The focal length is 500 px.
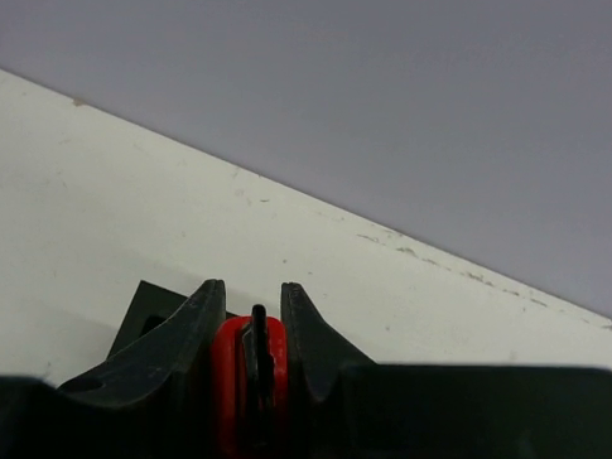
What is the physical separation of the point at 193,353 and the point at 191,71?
0.31 meters

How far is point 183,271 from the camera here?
0.39 metres

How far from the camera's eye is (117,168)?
40.7cm

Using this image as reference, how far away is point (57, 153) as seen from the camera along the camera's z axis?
395 mm

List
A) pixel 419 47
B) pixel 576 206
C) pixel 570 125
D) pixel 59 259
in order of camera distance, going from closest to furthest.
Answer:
1. pixel 419 47
2. pixel 570 125
3. pixel 59 259
4. pixel 576 206

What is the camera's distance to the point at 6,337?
1.061 feet

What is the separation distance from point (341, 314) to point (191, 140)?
0.20 meters

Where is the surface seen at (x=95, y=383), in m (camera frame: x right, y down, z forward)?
(-0.032, 0.023, 0.071)

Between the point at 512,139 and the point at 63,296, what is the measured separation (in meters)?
0.34

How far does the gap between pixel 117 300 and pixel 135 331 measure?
0.14 metres

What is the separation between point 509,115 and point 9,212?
36.8 cm

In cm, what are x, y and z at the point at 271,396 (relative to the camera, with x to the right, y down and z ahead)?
(-0.7, 3.6, 10.5)

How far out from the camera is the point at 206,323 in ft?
0.38

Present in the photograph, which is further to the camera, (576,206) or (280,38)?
(576,206)

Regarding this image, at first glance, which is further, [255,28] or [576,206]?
[576,206]

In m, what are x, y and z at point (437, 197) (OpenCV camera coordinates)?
(0.110, -0.027, 0.425)

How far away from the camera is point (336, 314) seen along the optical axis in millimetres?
416

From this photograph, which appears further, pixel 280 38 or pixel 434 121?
pixel 434 121

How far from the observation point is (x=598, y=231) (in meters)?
0.41

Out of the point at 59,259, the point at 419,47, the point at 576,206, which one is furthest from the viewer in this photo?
the point at 576,206

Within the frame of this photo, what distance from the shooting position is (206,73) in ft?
1.20

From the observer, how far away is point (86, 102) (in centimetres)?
42.3

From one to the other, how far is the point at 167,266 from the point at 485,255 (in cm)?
29.4
